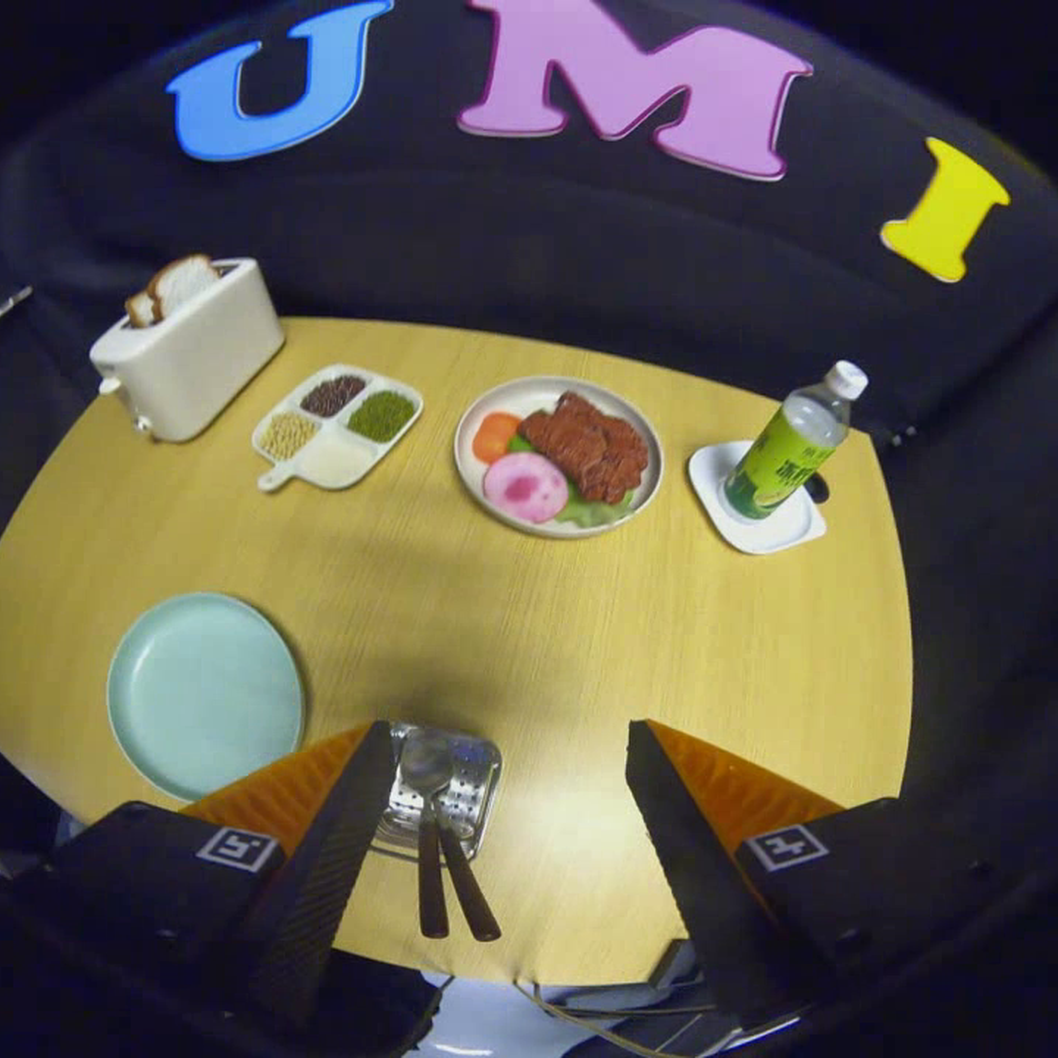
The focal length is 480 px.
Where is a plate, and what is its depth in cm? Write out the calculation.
Position in the image: (529, 394)
Opposite edges: (456, 456), (661, 456)
Apparent span = 661 − 456 = 205 px
Real span ≈ 19.9 cm
Depth = focal length × real span / apparent span = 480 × 19.9 / 205 = 46.6 cm
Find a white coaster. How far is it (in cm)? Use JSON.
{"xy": [791, 526], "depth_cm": 42.0}
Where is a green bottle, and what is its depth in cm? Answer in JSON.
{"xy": [804, 431], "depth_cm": 29.8}
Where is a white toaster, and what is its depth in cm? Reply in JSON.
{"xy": [177, 365], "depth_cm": 37.6}
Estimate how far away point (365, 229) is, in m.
0.444
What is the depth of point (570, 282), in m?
0.499
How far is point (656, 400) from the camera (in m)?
0.519
